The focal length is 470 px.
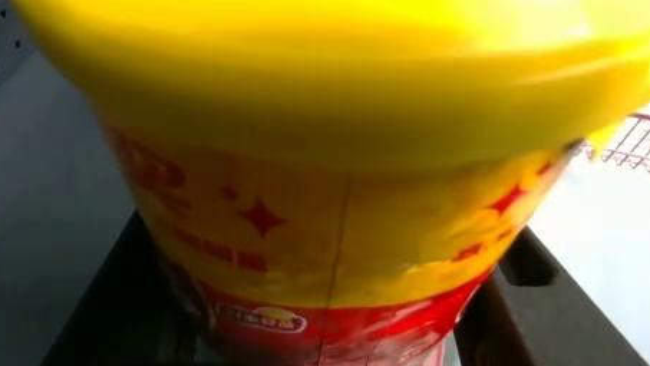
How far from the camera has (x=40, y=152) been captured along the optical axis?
281 millimetres

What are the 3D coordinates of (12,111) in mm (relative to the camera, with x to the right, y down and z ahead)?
(-213, -48, 300)

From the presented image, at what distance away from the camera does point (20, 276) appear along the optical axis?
0.770ft

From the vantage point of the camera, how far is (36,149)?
0.927ft

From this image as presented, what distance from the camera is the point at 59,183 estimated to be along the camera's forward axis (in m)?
0.269

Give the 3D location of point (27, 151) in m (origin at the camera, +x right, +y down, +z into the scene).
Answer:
(-0.188, -0.020, 0.281)

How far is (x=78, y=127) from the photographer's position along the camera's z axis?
296mm

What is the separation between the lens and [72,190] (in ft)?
0.874

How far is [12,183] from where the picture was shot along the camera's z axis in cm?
26.7

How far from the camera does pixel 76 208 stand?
260 mm

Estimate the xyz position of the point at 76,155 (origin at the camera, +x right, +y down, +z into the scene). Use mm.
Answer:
(-156, -17, 282)

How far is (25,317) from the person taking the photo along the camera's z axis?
0.222 m
